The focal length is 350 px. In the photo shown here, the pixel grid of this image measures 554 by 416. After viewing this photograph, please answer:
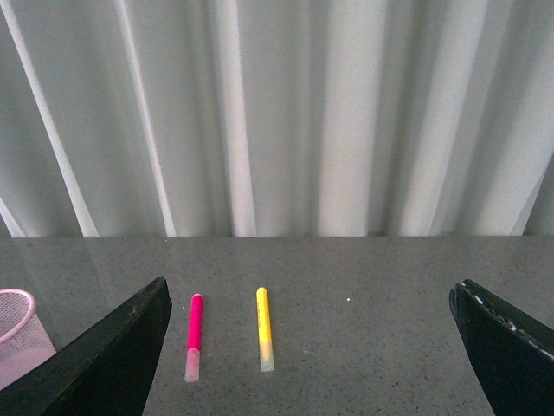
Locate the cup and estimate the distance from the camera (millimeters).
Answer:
[20,338], 347 millimeters

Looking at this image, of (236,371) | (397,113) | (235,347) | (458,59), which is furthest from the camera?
(397,113)

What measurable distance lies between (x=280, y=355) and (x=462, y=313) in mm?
357

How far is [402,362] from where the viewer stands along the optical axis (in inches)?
15.96

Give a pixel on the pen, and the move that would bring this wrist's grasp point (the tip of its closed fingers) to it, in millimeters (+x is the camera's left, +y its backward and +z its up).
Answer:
[194,334], offset (113, -333, -132)

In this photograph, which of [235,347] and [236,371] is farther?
[235,347]

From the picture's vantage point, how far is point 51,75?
50.1cm

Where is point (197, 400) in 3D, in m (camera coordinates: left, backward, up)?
(0.086, -0.369, -0.203)

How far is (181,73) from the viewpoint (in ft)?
1.747

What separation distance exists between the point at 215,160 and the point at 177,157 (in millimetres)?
69

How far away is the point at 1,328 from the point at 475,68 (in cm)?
68.2

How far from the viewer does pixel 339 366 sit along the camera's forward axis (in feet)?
1.324

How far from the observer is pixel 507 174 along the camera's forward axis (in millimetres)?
586

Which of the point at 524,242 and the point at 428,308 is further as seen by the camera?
the point at 524,242

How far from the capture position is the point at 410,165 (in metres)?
0.593

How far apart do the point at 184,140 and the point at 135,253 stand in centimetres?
21.8

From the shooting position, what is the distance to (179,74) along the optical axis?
532mm

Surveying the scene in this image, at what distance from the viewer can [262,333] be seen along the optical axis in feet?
1.437

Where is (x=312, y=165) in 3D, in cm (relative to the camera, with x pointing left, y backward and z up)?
(-6.3, -61.8, 8.4)
